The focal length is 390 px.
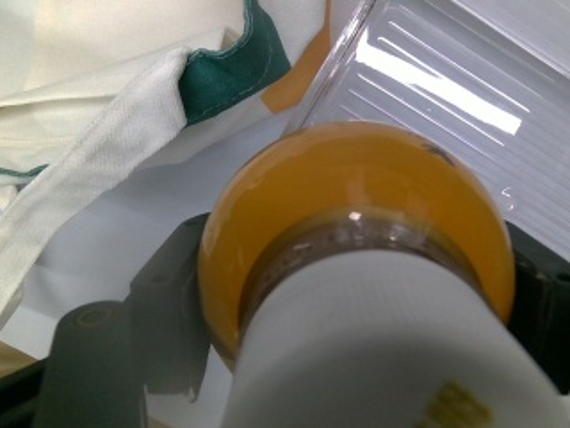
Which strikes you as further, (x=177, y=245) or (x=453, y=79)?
(x=453, y=79)

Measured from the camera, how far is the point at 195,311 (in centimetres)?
8.3

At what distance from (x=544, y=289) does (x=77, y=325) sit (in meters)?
0.086

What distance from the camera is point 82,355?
6.2 centimetres

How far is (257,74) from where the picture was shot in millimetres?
149

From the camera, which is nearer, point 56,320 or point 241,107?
point 241,107

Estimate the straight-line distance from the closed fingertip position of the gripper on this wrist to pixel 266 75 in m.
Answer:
0.077

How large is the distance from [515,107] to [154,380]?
0.234 meters

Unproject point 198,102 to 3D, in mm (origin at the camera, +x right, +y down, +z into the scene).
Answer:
(-34, -44, 153)

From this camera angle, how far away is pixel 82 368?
59 mm

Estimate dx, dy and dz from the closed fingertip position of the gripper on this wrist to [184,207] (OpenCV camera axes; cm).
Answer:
(-8.0, -1.0, 14.4)

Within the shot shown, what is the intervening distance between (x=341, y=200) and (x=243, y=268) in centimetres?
2.3

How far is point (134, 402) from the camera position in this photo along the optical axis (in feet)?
0.175

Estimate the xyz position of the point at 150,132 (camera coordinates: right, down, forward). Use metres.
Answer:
(-0.050, -0.031, 0.149)

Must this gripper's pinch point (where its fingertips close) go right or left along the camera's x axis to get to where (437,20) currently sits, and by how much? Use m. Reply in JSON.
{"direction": "right", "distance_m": 0.071}

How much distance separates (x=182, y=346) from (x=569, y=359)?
76 mm

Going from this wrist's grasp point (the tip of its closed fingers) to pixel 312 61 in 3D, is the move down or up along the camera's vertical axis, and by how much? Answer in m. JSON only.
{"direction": "up", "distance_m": 0.092}

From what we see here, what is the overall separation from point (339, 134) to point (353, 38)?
0.547 feet

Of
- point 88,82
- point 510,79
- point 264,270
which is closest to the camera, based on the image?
point 264,270

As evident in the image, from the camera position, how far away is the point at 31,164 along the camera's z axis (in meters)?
0.173

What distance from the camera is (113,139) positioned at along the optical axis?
148 millimetres

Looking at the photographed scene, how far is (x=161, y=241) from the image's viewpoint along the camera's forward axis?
0.262 meters

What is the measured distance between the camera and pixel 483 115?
0.222 meters

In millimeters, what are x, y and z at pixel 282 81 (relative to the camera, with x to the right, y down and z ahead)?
(-1, -74, 215)

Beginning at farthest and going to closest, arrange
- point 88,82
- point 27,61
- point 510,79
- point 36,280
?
point 36,280 → point 27,61 → point 510,79 → point 88,82

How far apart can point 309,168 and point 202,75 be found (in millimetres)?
86

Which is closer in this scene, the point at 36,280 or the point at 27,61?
the point at 27,61
